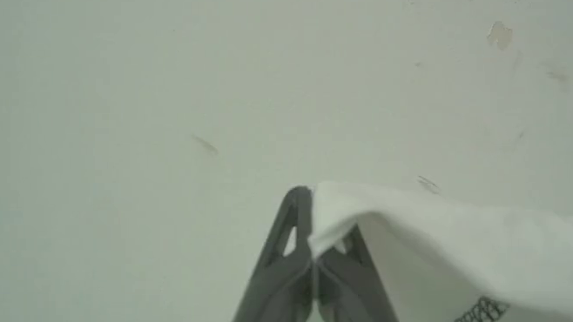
* **viewer distance to the surface at column 459, row 117 (cm):** 21
* **real distance the surface at column 27, row 279 to the surface at column 451, row 182 (cm):** 20
* **direct distance the surface at column 283, row 41–the surface at column 504, row 140 (cm):** 13
* **spatial distance the surface at column 242, row 72 to the surface at column 461, row 146 (cm):** 12
* **the surface at column 283, row 41 distance from viewpoint (cm):** 19
* **the surface at column 504, row 140 distance from lens (cm):** 21
